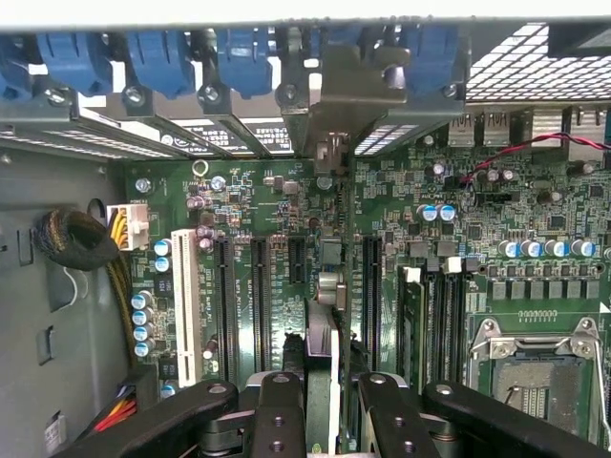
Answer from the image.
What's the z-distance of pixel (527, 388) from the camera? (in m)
Approximately 0.215 m
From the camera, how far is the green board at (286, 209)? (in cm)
Approximately 20.8 cm
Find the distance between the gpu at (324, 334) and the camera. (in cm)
Approximately 13.6 cm
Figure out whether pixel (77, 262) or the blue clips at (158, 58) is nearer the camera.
The blue clips at (158, 58)
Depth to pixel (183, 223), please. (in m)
Approximately 0.209 m
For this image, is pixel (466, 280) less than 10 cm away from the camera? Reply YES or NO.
NO
